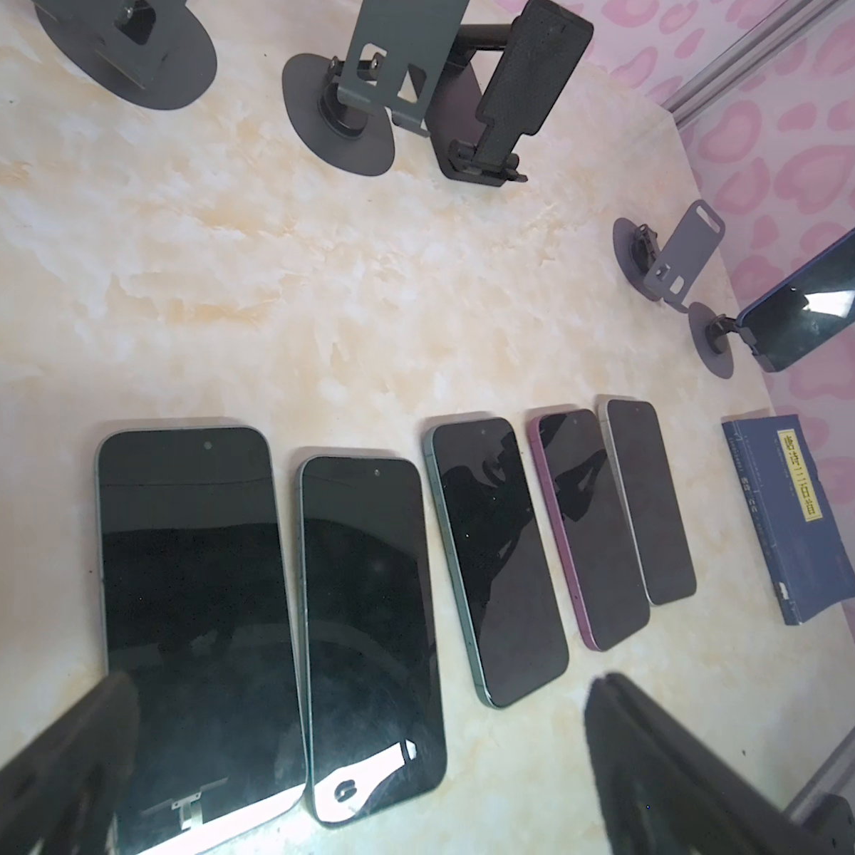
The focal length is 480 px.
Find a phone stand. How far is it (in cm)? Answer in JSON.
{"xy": [139, 45], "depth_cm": 21.9}
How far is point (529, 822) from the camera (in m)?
0.251
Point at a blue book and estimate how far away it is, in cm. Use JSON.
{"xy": [775, 467], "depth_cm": 49.6}
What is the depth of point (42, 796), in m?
0.066
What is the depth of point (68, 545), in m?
0.182
